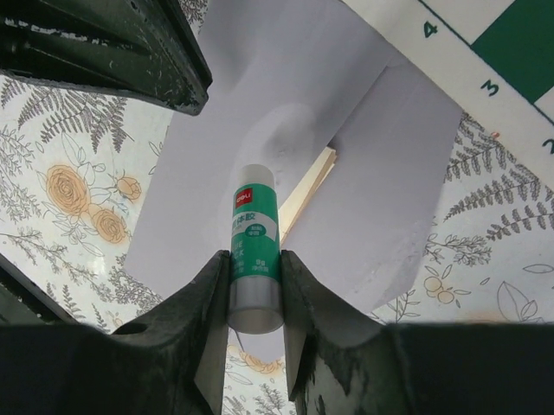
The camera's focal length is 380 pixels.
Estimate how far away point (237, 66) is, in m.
0.20
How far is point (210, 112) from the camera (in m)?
0.21
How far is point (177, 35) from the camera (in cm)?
14.4
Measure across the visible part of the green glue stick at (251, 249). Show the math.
Real span ≈ 1.8 cm
Endpoints: (231, 249), (279, 249)
Span in the image = 279 − 231 = 48 px
